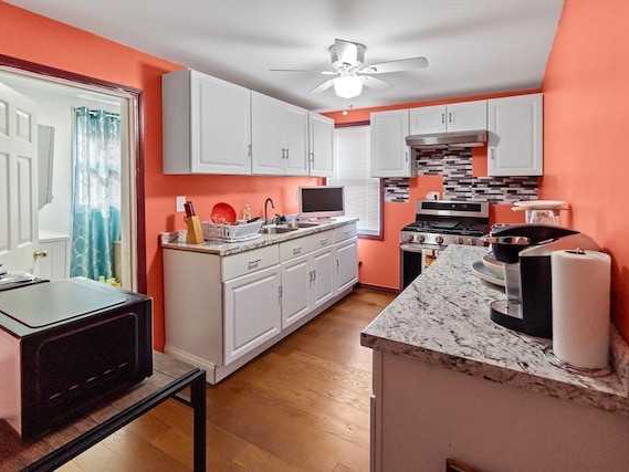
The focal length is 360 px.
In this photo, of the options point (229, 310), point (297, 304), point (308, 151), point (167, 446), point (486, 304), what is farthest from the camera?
point (308, 151)

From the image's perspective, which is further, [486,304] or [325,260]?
[325,260]

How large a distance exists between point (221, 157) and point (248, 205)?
868 millimetres

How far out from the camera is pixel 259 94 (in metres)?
3.01

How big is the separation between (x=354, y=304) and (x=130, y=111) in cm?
279

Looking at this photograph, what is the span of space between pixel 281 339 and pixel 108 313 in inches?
87.4

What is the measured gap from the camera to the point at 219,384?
2.42 m

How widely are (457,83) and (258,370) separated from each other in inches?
118

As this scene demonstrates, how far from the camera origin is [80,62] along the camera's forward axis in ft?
7.06

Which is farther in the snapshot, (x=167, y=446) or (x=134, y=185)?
(x=134, y=185)

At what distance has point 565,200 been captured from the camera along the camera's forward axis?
6.10 feet

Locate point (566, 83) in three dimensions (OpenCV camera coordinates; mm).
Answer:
(1255, -760, 1796)

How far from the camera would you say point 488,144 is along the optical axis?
3.44 m

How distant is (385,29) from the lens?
2.16 meters

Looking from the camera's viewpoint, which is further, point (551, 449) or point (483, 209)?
point (483, 209)

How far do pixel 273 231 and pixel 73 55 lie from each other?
191 centimetres

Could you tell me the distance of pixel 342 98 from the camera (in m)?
3.86

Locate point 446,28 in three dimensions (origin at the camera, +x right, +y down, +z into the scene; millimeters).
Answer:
(788, -1246, 2163)

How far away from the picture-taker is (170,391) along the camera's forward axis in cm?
106

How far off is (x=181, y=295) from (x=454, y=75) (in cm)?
284

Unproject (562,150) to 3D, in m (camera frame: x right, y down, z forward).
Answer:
(1.37, -0.47, 2.00)

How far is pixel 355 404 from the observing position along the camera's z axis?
2191 mm

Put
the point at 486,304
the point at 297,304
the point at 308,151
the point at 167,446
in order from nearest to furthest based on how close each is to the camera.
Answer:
1. the point at 486,304
2. the point at 167,446
3. the point at 297,304
4. the point at 308,151
